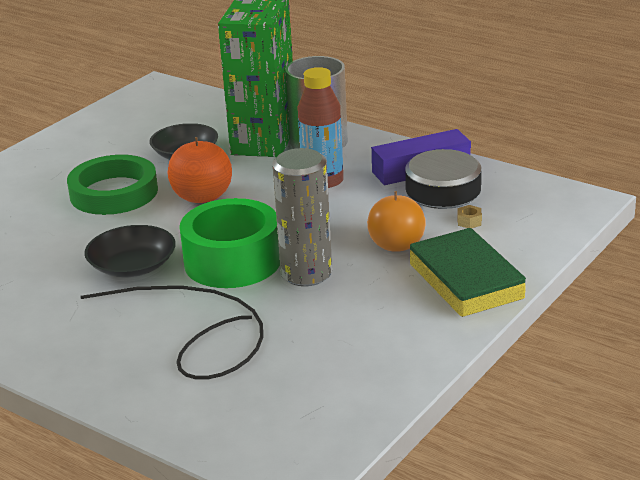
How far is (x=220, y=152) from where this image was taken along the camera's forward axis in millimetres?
1444

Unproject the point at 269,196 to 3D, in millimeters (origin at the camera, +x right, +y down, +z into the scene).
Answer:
(-58, -50, 1471)

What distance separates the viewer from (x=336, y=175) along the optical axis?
147.9 cm

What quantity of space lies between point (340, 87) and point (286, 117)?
0.275ft

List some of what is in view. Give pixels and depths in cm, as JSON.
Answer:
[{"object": "bowl", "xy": [130, 250], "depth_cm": 137.5}, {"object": "box", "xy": [256, 75], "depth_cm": 150.3}]

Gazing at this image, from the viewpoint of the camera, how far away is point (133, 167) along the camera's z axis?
59.69 inches

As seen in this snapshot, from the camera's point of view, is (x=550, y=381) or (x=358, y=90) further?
(x=358, y=90)

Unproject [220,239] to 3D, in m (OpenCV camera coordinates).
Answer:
(-0.107, -0.001, 1.379)

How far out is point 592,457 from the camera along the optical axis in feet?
6.892

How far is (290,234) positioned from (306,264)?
0.120 ft

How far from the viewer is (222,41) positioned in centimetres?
148.9

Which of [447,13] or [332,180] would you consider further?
[447,13]

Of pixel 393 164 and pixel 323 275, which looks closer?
pixel 323 275

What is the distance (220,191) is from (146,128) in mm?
243

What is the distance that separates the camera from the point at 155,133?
1578mm

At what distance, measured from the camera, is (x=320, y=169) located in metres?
1.243

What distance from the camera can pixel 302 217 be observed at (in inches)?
49.56

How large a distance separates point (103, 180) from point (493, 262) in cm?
50.4
